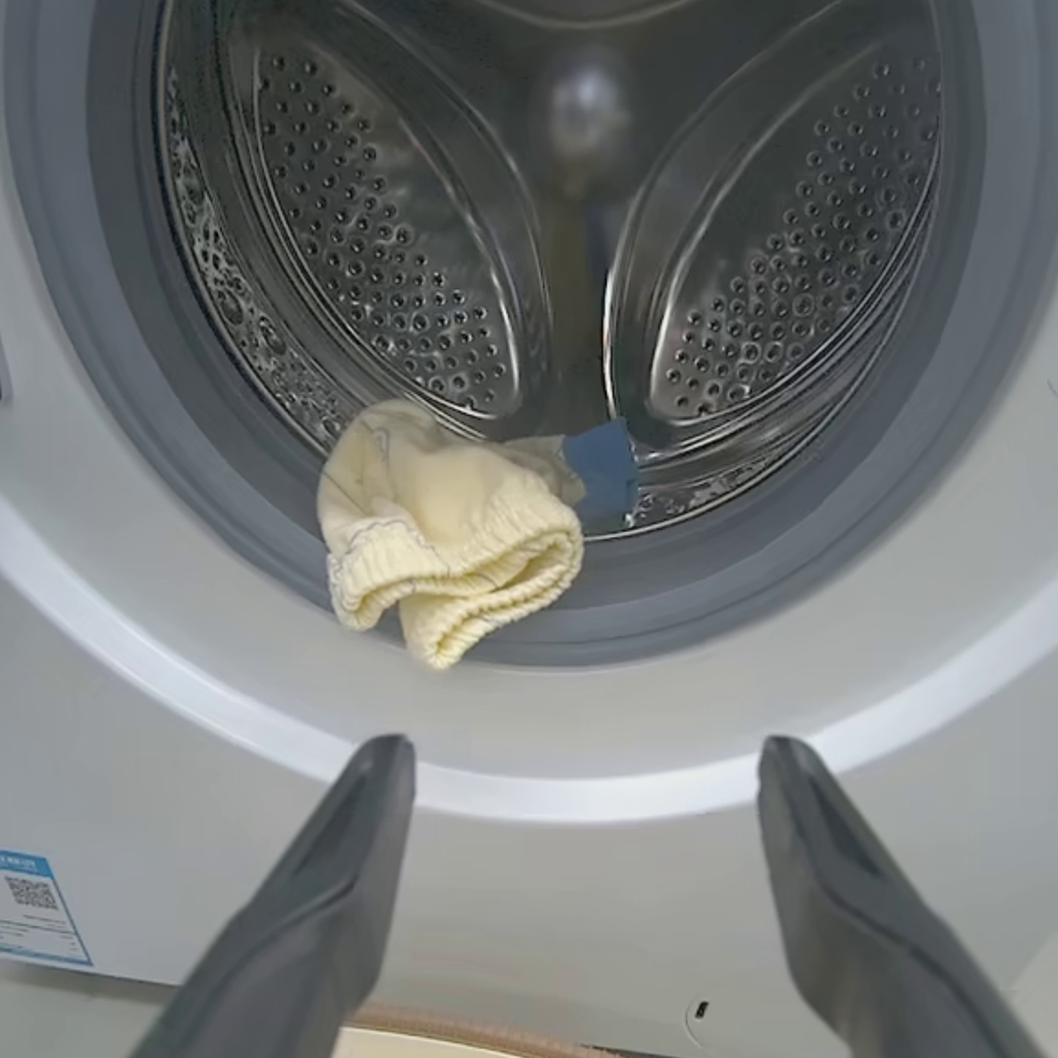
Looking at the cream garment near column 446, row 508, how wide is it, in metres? about 0.106 m
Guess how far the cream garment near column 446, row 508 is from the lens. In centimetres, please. about 35.3 cm
